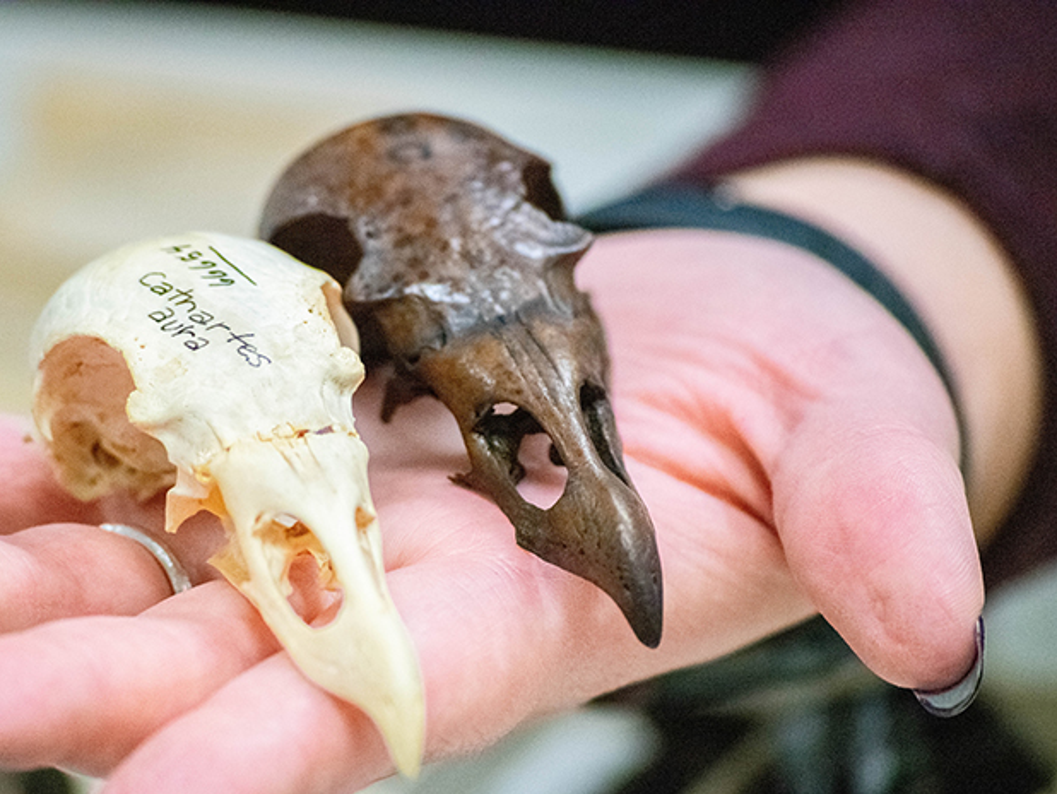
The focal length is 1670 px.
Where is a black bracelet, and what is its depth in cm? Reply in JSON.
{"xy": [782, 231], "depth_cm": 29.5}
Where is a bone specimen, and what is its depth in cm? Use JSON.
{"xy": [238, 444], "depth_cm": 21.2}
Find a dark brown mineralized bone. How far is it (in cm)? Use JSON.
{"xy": [481, 325], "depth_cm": 23.6}
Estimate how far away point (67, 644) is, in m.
0.193
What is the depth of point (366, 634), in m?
0.197
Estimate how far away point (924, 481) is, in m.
0.213
